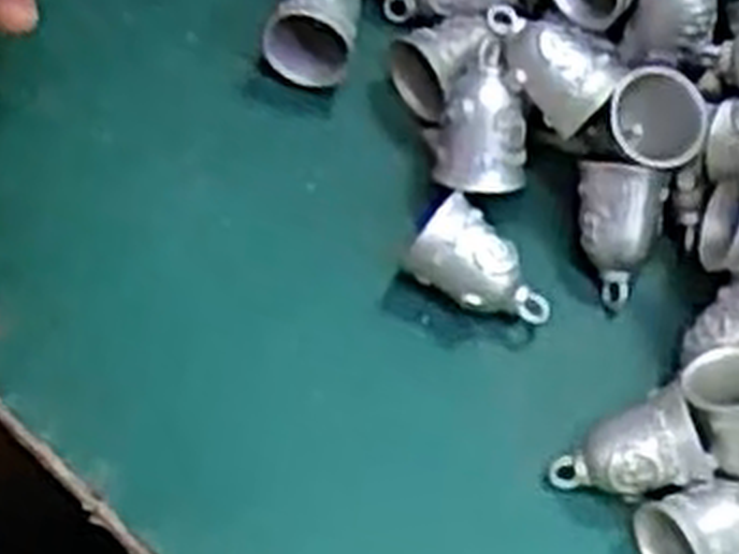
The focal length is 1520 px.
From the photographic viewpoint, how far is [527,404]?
1.263 feet

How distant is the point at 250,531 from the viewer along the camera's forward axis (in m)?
0.370

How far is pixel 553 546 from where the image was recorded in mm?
372

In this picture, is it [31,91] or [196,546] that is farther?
[31,91]

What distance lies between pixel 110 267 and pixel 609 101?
0.440ft

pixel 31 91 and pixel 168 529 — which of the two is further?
pixel 31 91

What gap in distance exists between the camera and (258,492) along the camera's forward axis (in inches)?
14.76

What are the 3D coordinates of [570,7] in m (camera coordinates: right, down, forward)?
(0.053, -0.071, 0.399)

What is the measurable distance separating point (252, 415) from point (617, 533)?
95mm

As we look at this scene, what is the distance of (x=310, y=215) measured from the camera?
1.328 feet

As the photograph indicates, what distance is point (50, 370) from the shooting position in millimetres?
382

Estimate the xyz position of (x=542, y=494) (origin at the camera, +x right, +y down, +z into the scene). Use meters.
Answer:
(0.043, 0.054, 0.376)

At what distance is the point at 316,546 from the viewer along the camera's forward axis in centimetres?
37.0

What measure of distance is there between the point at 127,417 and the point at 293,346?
0.045 metres

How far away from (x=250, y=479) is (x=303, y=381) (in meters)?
0.029

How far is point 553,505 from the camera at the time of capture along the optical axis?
0.375m

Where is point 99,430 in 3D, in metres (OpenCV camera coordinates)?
(-0.067, 0.038, 0.377)

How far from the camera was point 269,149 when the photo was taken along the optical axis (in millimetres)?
410

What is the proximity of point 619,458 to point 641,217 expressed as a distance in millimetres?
61

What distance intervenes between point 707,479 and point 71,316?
0.163 m
